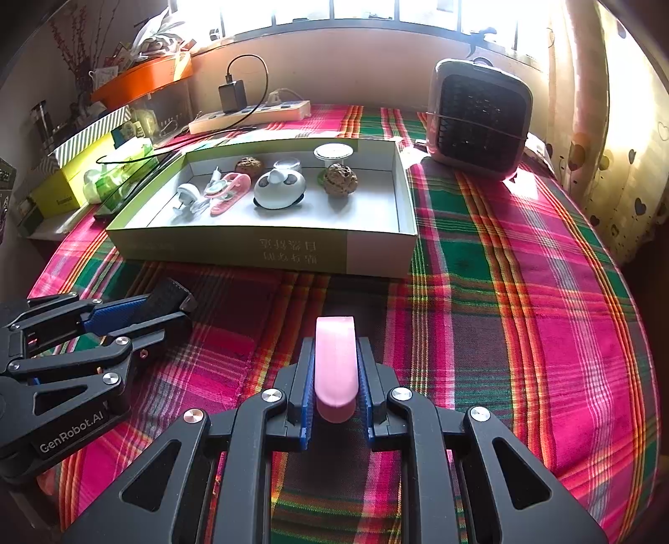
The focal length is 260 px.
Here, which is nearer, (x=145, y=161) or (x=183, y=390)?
(x=183, y=390)

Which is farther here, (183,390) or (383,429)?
(183,390)

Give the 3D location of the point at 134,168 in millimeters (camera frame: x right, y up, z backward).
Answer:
(-319, 181, -294)

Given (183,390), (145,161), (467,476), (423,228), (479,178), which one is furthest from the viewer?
(145,161)

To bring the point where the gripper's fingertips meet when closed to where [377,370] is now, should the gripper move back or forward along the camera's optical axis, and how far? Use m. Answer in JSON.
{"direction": "back", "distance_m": 0.036}

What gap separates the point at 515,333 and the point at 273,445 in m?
0.146

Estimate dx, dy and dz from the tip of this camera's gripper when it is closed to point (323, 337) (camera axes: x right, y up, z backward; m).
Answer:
(-0.005, 0.012, 0.019)

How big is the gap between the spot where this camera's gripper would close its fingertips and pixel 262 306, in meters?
0.050

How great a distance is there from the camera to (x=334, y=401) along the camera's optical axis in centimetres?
9.1

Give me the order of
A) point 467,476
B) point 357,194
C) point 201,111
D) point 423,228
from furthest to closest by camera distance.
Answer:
point 201,111 → point 357,194 → point 423,228 → point 467,476

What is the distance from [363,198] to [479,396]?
0.172 metres

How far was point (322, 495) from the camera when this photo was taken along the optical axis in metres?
0.082

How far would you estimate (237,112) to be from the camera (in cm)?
39.8

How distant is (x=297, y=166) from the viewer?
0.221 m

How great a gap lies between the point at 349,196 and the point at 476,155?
15.5 centimetres

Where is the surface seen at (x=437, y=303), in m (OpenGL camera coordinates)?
(0.062, -0.013, -0.143)

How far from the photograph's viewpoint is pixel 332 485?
3.38 inches

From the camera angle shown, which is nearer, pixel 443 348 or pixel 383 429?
pixel 383 429

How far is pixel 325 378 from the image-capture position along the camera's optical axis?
0.317 ft

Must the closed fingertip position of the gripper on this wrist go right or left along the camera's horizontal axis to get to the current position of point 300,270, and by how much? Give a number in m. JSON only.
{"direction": "left", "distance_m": 0.022}

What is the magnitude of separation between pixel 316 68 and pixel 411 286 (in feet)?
1.832

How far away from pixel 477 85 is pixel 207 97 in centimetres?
64.3

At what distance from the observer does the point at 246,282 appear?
15.9 cm

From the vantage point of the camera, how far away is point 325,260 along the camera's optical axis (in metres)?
0.149

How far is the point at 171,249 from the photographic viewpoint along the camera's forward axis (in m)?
0.158

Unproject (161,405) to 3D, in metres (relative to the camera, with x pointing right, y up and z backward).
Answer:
(-0.094, -0.068, -0.106)

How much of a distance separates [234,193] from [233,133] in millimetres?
257
